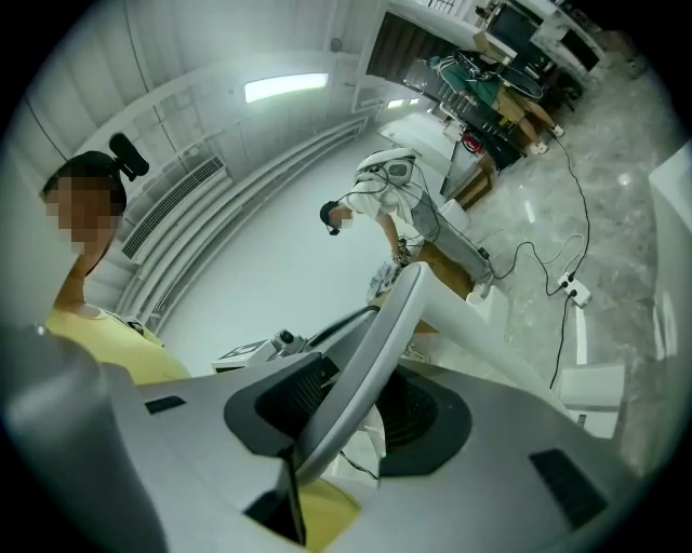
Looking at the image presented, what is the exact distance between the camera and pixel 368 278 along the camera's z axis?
1918 mm

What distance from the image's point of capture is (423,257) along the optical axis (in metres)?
1.18

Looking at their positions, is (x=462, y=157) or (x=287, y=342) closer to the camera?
(x=287, y=342)

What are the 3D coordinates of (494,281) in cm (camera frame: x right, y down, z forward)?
(116.1, 4.4, 104.3)

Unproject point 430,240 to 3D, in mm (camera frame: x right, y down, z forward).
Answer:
(622, -267, 1140)

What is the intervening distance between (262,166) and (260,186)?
0.24 m

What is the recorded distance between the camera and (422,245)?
49.29 inches

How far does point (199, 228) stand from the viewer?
1.26 metres

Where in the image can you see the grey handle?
(374,345)

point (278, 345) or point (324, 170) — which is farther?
point (324, 170)

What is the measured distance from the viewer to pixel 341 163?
8.204ft

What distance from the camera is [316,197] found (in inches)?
85.33

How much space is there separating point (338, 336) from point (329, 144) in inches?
127.74

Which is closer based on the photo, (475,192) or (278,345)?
(278,345)

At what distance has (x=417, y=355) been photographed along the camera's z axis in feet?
4.54

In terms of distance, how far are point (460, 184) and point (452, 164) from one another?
1963mm

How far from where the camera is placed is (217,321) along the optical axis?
1.45 metres

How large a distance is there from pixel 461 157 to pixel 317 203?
4.26 m
